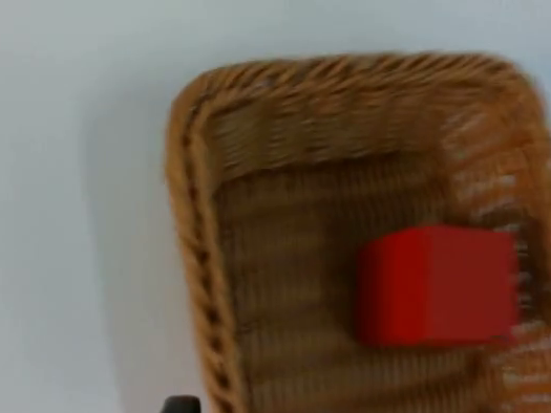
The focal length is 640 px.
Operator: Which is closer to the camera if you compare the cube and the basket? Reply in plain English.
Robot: Going with the cube.
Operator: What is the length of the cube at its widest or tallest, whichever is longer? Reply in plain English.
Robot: Around 7.0 centimeters, longest side.
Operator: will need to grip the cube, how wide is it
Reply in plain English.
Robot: 5.0 centimeters
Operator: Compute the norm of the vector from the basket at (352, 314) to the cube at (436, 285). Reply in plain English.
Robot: Estimated: 5.4 centimeters.
